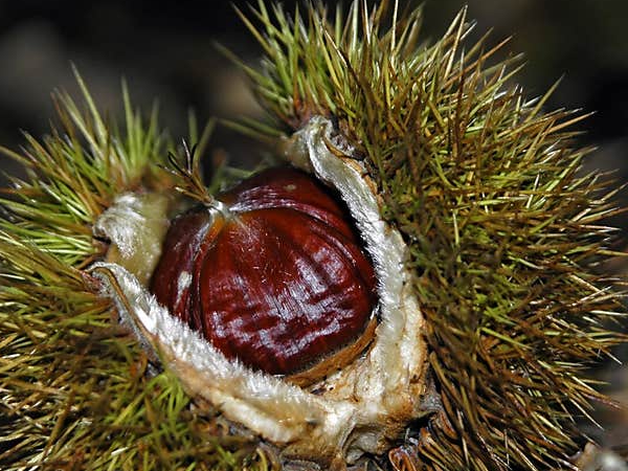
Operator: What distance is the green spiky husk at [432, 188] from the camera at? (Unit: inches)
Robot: 5.7 inches
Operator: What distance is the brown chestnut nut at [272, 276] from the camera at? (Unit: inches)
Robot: 5.8 inches
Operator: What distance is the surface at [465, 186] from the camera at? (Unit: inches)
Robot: 5.7 inches
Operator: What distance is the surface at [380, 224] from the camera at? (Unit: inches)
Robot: 5.8 inches
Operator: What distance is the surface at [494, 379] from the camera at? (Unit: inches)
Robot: 5.6 inches
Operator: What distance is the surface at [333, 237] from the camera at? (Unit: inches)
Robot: 5.9 inches
